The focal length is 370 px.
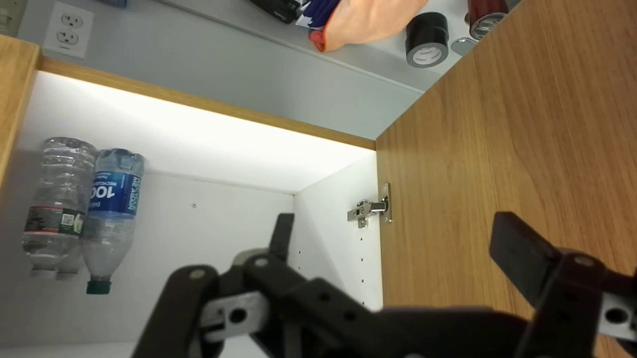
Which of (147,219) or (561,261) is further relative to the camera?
(147,219)

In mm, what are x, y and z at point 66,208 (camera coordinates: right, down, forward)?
(-359, 42, 523)

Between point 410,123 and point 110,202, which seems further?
point 110,202

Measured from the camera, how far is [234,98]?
864 mm

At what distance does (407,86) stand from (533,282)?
1078 mm

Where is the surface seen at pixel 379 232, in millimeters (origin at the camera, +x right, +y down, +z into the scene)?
(89, 79, 537)

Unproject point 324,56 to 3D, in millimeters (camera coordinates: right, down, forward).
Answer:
(17, -341, 1014)

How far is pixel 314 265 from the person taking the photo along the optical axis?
0.699 m

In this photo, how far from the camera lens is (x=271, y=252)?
12.3 centimetres

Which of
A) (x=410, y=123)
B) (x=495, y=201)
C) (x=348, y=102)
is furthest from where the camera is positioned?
(x=348, y=102)

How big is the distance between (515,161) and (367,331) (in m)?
0.290

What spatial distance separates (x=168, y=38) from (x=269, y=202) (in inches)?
17.10

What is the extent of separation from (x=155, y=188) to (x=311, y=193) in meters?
0.298

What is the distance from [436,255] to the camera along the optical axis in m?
0.402

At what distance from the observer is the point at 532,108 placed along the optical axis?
0.303m

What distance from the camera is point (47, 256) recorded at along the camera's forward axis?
514mm

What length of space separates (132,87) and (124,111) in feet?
0.172

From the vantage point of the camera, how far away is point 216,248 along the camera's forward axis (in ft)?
2.339

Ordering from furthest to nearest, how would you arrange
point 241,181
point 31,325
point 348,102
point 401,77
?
1. point 401,77
2. point 348,102
3. point 241,181
4. point 31,325

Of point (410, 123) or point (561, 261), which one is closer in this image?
point (561, 261)

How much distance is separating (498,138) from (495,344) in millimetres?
293

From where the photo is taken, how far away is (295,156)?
0.607m

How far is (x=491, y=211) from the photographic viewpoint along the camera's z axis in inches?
13.19
